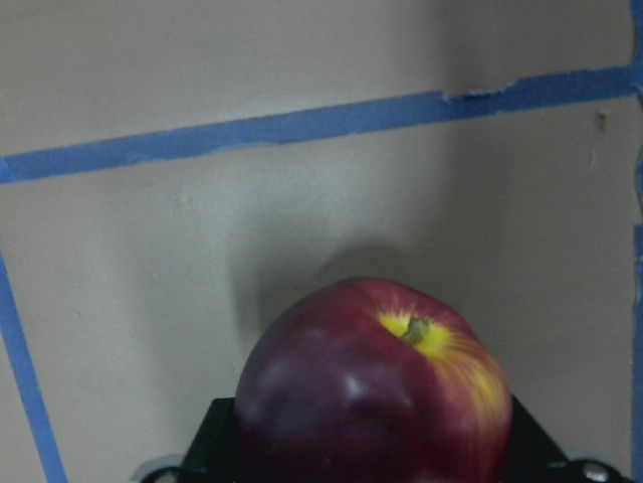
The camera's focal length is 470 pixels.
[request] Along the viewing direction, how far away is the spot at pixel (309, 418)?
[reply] 133 mm.
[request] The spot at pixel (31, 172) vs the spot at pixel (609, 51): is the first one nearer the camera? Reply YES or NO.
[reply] NO.
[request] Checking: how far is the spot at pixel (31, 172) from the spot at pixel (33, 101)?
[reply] 25 mm.
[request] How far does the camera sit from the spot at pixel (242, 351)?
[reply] 179 mm.
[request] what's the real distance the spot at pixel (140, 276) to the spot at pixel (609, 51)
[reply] 176 mm.
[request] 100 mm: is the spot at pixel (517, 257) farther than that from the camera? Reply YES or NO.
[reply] YES.
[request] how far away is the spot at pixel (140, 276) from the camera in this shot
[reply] 176 mm.
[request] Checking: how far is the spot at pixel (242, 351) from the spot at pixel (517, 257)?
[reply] 106 mm.
